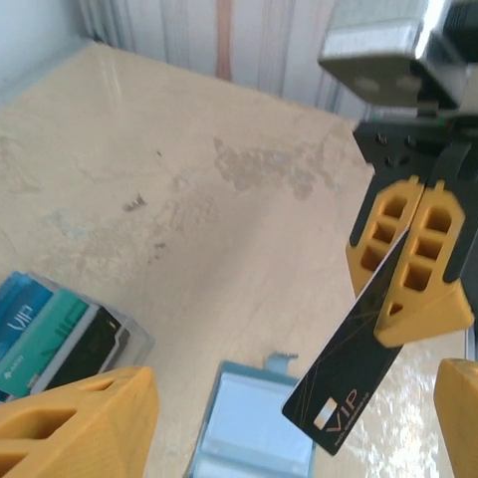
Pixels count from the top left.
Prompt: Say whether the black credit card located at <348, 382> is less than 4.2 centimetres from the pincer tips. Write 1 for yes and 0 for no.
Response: 0

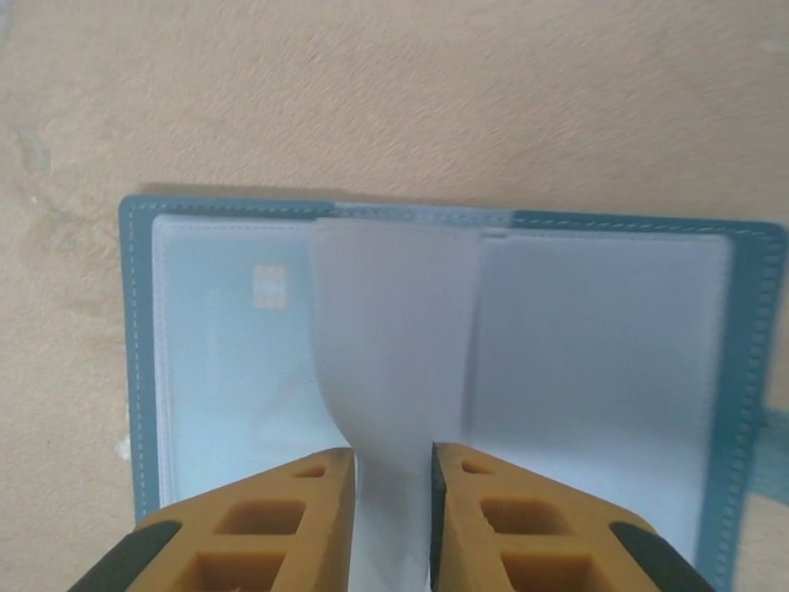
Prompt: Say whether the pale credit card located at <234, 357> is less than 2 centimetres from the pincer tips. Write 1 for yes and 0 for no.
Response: 0

